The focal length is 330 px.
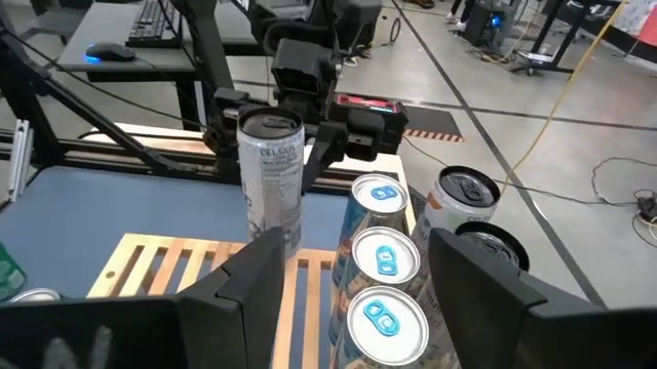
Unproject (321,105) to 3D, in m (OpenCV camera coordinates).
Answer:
(-0.013, -0.087, 0.356)

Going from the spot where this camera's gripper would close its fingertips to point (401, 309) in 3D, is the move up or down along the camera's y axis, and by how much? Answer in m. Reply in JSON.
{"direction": "down", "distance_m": 0.062}

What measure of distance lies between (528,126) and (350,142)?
3.161 meters

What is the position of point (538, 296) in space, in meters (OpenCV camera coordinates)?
(0.039, 0.021, 0.063)

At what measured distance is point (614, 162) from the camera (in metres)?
2.683

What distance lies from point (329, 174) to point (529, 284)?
2.278 feet

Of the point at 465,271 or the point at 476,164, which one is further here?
the point at 476,164

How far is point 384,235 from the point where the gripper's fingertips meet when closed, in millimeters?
155

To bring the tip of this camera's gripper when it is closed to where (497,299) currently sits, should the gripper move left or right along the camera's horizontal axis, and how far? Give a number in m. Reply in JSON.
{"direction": "right", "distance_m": 0.024}

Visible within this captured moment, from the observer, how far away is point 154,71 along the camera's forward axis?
0.935 metres

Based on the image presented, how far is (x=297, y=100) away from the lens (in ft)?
1.167

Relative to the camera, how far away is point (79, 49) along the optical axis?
0.920 m

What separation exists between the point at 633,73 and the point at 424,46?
2973 millimetres

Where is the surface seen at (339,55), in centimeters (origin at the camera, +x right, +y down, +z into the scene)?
(0.6, -13.4, 34.0)

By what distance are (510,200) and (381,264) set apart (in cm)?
222.9

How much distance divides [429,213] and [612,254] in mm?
2256

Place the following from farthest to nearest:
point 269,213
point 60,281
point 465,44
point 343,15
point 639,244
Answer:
1. point 465,44
2. point 639,244
3. point 60,281
4. point 343,15
5. point 269,213

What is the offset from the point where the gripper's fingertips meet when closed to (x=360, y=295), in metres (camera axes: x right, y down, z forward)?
(0.008, 0.055, 0.111)

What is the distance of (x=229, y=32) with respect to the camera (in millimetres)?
1009

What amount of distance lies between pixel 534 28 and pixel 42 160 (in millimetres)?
5457

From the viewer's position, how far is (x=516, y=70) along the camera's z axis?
398.4cm

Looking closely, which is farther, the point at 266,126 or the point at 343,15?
the point at 343,15

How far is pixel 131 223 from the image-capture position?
1.949 feet

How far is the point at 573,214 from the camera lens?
213.3 centimetres

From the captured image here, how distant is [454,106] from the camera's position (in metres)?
3.093

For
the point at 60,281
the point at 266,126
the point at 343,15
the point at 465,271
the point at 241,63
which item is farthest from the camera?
the point at 241,63
